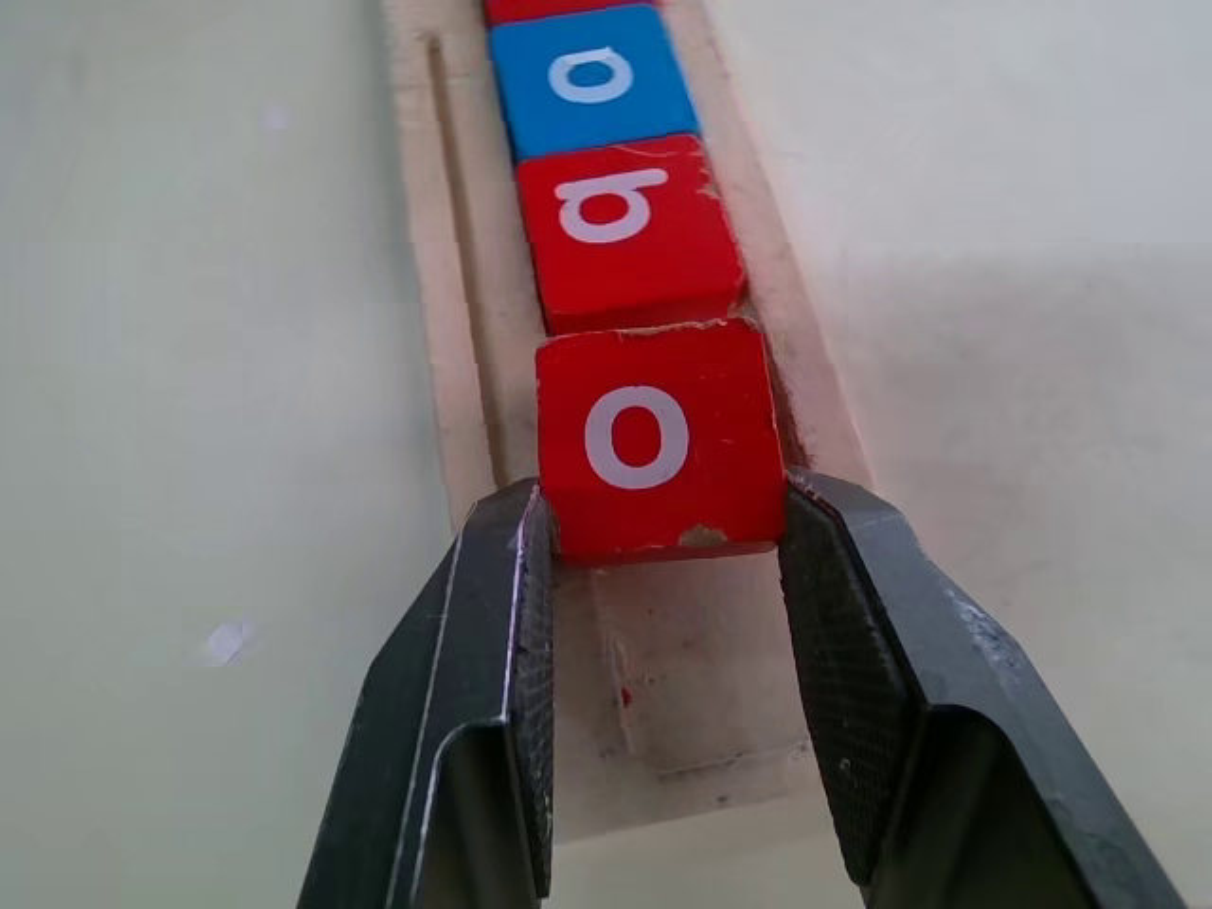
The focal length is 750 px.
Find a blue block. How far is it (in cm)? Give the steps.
Position in the image: (588, 80)
Endpoints: (501, 93), (677, 66)
Size in pixels = sqrt((677 - 501)^2 + (93 - 66)^2) = 178 px
Actual size: about 3.2 cm
Depth = focal length * actual size / size in pixels = 750 * 3.2 / 178 = 13.5 cm
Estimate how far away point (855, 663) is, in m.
0.069
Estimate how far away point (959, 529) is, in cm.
11.2
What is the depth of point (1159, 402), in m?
0.119
